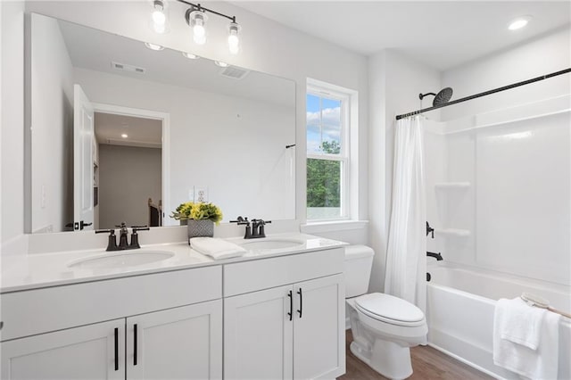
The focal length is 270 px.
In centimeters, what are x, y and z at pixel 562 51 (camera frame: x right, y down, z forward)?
(223, -112, 220)

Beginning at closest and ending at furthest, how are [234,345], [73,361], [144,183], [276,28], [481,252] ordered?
1. [73,361]
2. [234,345]
3. [144,183]
4. [276,28]
5. [481,252]

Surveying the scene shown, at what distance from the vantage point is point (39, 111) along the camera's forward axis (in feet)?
4.36

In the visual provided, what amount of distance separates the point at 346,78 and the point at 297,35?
23.5 inches

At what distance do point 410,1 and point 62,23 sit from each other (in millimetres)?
2121

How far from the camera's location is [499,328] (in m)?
1.69

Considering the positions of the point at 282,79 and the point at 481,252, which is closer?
the point at 282,79

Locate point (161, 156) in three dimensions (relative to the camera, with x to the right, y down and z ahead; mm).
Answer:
(-766, -206, 1676)

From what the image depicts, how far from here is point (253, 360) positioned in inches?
53.4

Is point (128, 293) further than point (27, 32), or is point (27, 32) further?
point (27, 32)

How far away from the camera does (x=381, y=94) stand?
8.26 feet

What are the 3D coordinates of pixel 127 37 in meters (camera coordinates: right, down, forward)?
(-0.91, -0.87, 1.57)

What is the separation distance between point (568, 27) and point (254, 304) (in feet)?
10.3

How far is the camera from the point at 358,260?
214cm

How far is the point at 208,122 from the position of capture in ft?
6.05

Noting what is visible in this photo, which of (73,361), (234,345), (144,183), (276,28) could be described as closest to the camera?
(73,361)

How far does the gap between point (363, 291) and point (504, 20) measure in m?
2.37

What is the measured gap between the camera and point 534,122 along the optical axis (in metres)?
2.35

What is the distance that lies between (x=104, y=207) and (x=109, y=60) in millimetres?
828

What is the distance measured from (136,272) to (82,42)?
1292mm

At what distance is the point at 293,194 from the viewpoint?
7.09 ft

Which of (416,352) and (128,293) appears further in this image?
(416,352)

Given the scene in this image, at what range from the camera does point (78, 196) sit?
1445 millimetres
